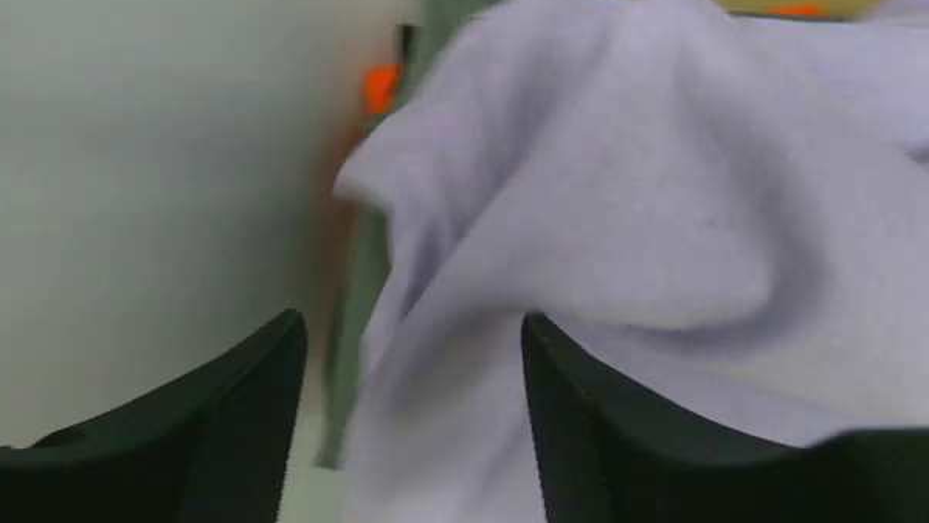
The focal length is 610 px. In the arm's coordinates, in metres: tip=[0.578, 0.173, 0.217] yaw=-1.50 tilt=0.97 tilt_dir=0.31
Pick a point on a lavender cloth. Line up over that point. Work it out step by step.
Lavender cloth: pixel (652, 168)
Spot straight below the gripper: (430, 317)
Error right in the image ≈ 0.057 m
Error up in the image ≈ 0.038 m
Image right, in the arm's axes = (cos(yaw), sin(yaw)) = (cos(-1.50), sin(-1.50)) = (0.071, -0.997)
Image up, in the arm's axes = (-sin(yaw), cos(yaw)) = (0.997, 0.071)
Move = error right × image right + error up × image up = 0.057 × (0.071, -0.997) + 0.038 × (0.997, 0.071) = (0.042, -0.054) m
New position = tip + move = (0.578, 0.173) + (0.042, -0.054) = (0.620, 0.119) m
Length of the move = √(0.042² + (-0.054)²) = 0.068 m
Lined up before the move (within 0.02 m)? 0.068 ≥ 0.02, so no
